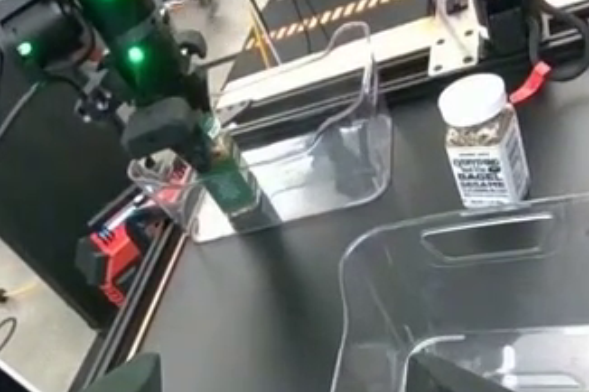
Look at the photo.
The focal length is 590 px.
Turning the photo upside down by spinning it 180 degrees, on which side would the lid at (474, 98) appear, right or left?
left
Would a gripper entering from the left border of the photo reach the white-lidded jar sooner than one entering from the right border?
no
